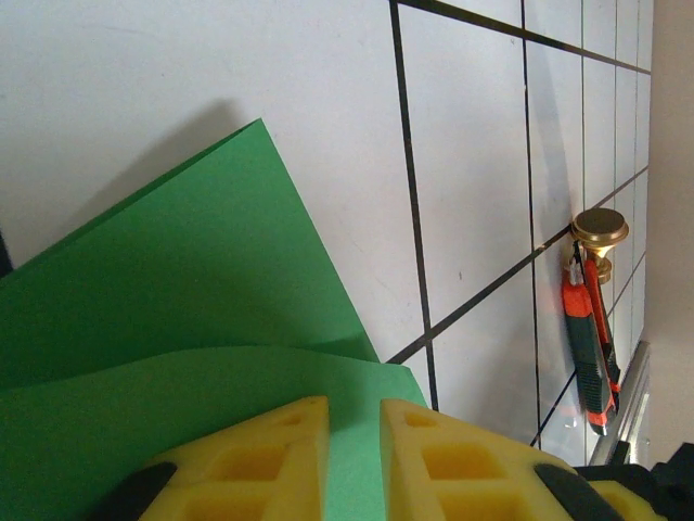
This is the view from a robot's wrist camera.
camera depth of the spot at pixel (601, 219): 9.7 inches
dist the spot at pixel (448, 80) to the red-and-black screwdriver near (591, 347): 8.1 inches
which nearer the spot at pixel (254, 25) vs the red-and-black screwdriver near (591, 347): the spot at pixel (254, 25)
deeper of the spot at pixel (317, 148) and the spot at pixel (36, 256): the spot at pixel (317, 148)
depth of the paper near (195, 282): 2.9 inches
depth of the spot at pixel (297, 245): 3.6 inches
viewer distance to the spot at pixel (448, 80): 5.5 inches
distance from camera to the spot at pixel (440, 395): 5.8 inches
